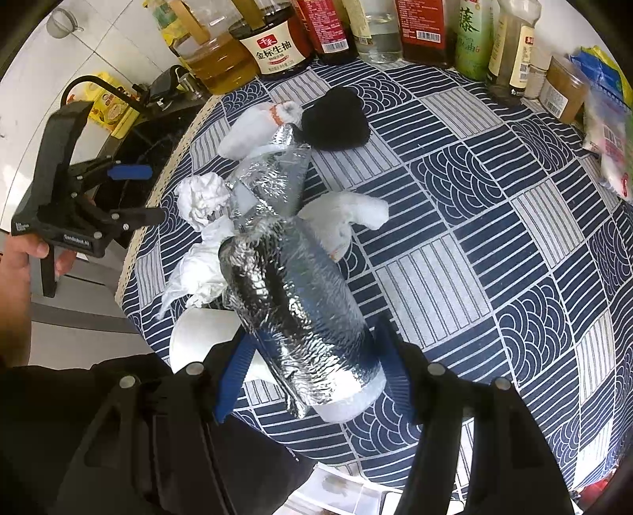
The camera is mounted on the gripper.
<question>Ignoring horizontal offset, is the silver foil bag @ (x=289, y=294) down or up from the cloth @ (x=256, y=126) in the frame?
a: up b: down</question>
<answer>b: down</answer>
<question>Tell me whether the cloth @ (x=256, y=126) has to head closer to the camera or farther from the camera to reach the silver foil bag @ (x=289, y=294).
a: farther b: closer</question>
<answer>b: closer</answer>
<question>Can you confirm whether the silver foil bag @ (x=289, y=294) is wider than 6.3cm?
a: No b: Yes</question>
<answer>a: No</answer>
